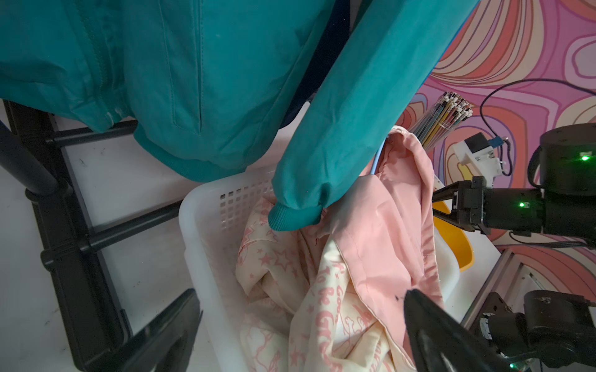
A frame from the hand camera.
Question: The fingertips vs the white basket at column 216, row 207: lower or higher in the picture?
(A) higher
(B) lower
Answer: (B)

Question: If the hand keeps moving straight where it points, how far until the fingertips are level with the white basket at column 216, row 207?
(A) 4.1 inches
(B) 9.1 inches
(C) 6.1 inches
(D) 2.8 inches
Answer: (C)

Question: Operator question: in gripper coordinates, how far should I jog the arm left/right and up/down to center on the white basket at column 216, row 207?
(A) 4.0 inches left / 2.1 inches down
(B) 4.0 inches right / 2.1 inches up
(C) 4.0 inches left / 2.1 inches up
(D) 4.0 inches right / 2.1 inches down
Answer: (A)

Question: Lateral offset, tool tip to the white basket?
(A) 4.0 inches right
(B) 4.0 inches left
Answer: (B)

